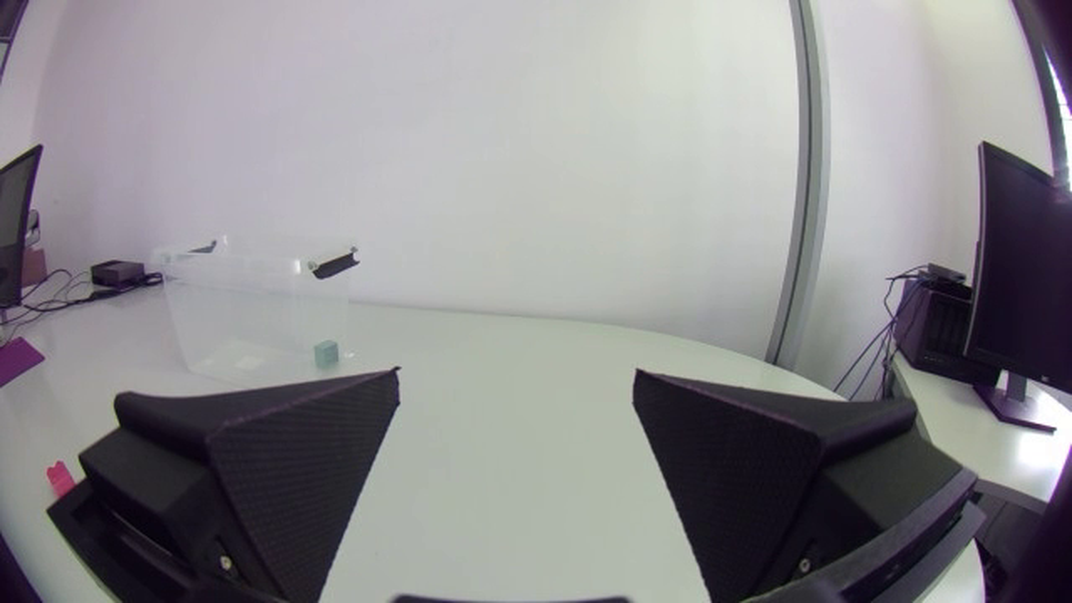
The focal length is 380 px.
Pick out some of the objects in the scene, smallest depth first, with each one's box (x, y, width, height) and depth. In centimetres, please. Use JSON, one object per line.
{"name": "clear plastic bin", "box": [154, 236, 203, 151], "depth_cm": 37.6}
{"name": "teal cube", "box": [313, 340, 25, 28], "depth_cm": 46.6}

